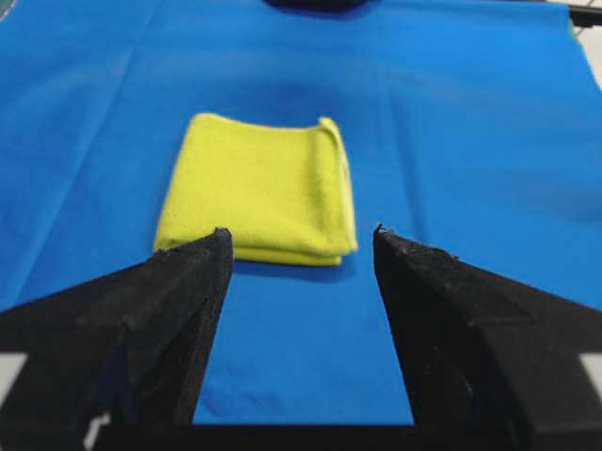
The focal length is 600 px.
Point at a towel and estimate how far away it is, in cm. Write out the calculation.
Pixel: (275, 185)
Edge pixels: (170, 186), (351, 193)
Size in pixels = √((351 − 170)² + (193 − 186)²) = 181 px
Actual size ≈ 14.3 cm
Distance = focal length × actual size / size in pixels = 600 × 14.3 / 181 = 47.4 cm
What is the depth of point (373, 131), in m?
0.581
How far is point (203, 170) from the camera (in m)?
0.486
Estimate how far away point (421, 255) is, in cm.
13.5
